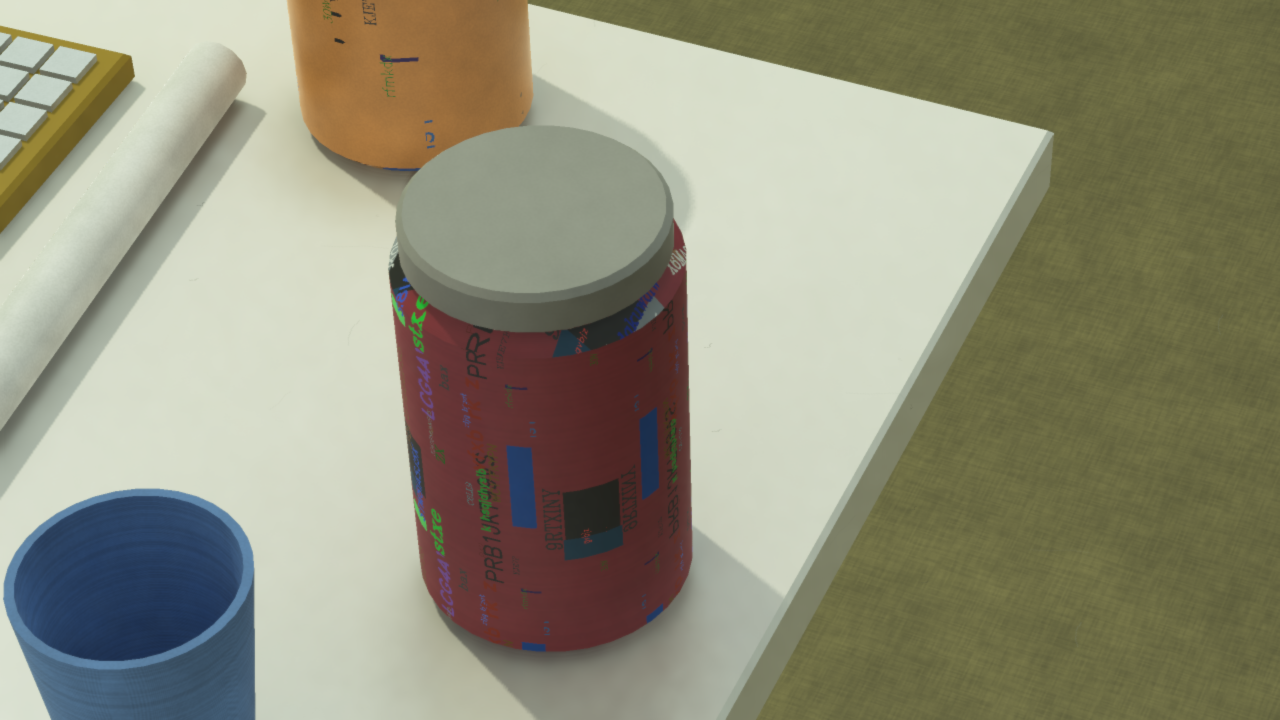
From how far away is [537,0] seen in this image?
2347 mm

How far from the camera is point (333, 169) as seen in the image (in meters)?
1.125

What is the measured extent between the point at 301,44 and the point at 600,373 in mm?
295

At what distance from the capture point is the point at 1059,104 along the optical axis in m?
2.229

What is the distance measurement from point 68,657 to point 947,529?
1147mm

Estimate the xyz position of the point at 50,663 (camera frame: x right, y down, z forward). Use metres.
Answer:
(-0.161, 0.083, 0.815)

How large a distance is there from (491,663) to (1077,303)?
3.888ft

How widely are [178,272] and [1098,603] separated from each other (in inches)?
35.87

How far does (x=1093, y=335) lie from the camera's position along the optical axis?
2.037m

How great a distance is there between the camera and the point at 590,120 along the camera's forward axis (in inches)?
45.00

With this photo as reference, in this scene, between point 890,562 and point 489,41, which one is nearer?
point 489,41

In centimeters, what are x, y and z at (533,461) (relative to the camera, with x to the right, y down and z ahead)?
(-3.1, 3.0, 87.7)

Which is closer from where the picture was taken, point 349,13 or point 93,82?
point 349,13

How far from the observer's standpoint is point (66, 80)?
1147 millimetres

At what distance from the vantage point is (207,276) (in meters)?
1.080

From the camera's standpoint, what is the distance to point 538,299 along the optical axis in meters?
0.840

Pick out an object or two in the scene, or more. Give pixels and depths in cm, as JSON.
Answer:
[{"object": "jar", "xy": [545, 385], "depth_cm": 85.6}]

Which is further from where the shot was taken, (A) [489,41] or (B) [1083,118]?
(B) [1083,118]
